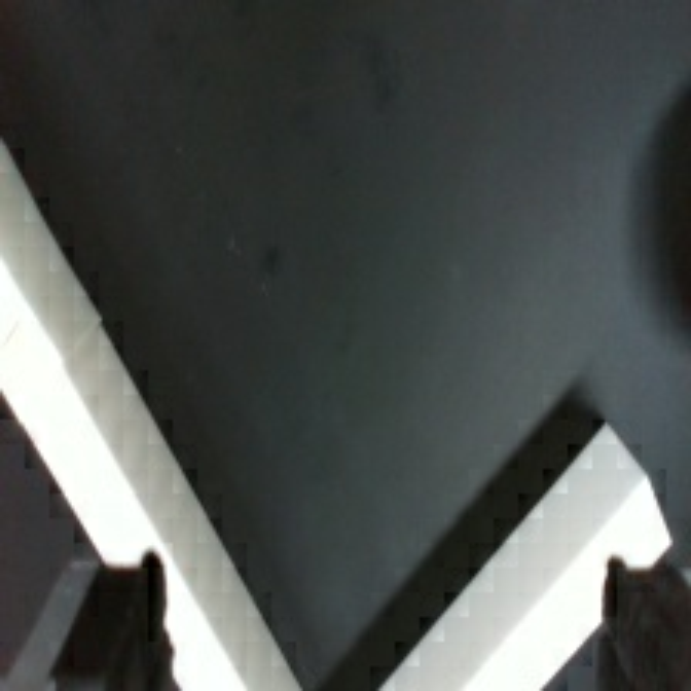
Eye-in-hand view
Prompt: How far does the camera sit from the surface at x=380, y=165? Answer in millimetres. Tell me briefly.
Response: I'd estimate 190 mm.

Prompt: Is the surface at x=621, y=387 nearer than 300 mm to the camera or not? (yes/no)
Response: yes

Prompt: How far do you reckon the surface at x=621, y=387 is from the surface at x=467, y=368? Answer in millimetres. Tell me briefly.
Response: 67 mm or so.

Prompt: Quick one: depth of the surface at x=637, y=279? Answer in millimetres. Tell me briefly.
Response: Its depth is about 202 mm.

